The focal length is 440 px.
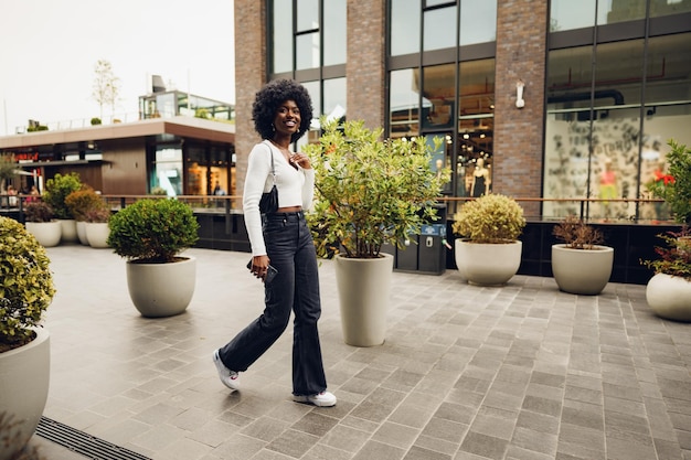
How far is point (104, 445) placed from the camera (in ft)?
8.45

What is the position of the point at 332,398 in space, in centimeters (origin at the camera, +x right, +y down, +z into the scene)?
(-9, 118, 307)

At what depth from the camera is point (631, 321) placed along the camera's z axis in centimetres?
530

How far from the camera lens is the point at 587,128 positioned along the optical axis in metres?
11.0

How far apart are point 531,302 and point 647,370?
2431mm

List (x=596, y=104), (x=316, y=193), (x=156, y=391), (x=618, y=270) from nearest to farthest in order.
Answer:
(x=156, y=391)
(x=316, y=193)
(x=618, y=270)
(x=596, y=104)

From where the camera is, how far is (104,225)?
39.4 ft

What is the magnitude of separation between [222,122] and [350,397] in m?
28.5

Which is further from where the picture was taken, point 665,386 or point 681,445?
point 665,386

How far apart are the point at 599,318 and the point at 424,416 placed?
361cm

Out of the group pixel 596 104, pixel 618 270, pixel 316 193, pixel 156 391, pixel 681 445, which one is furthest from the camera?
pixel 596 104

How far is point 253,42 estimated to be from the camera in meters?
15.1

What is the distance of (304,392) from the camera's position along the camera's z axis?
10.2ft

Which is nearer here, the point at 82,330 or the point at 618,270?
the point at 82,330

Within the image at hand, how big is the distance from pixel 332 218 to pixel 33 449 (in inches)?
108

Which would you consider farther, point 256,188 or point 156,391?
point 156,391

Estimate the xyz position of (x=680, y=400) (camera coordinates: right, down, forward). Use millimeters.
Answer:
(2450, 1251, 3223)

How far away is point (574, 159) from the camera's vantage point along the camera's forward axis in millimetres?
11102

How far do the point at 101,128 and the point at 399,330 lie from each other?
91.8 ft

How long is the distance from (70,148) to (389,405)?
119 feet

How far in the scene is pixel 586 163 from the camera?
11.0 meters

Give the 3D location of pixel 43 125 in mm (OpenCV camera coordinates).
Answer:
(-22888, -7950, 33406)

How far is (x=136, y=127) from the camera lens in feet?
84.8
